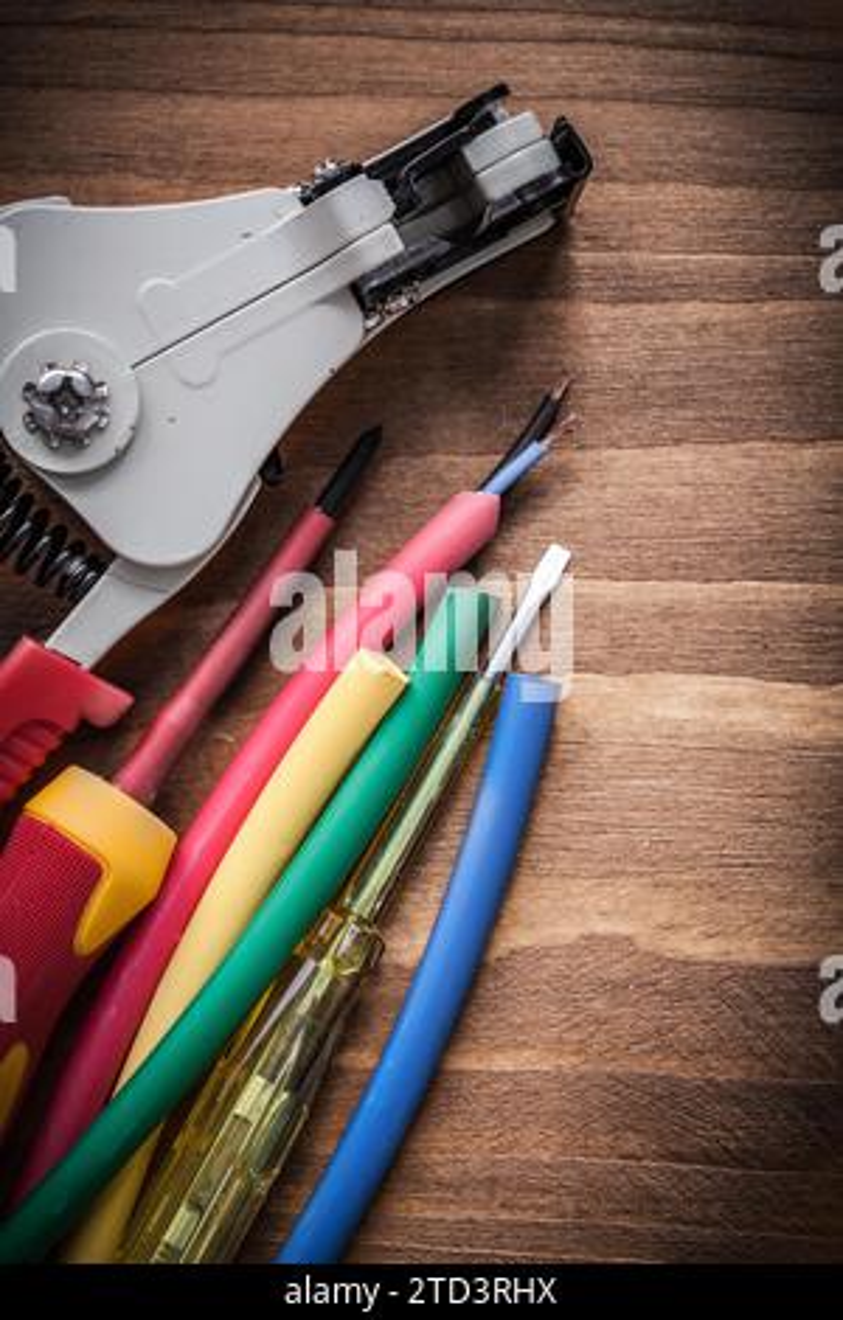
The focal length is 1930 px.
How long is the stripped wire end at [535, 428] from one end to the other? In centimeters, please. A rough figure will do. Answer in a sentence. End to end, the stripped wire end at [535, 428] spans about 2 cm.
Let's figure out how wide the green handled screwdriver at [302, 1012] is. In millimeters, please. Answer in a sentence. The true width of the green handled screwdriver at [302, 1012] is 12 mm.
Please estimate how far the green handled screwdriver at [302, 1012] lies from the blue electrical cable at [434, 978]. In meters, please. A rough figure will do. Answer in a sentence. Going straight from the green handled screwdriver at [302, 1012] to the blue electrical cable at [434, 978] covers 0.02 m.
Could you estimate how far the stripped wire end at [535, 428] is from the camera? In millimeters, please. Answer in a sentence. The range from the camera to the stripped wire end at [535, 428] is 302 mm.
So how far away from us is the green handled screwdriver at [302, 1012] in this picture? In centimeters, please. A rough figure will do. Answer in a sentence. The green handled screwdriver at [302, 1012] has a depth from the camera of 29 cm.
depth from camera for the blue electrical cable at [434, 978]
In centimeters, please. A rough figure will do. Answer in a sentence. The estimated depth of the blue electrical cable at [434, 978] from the camera is 29 cm.
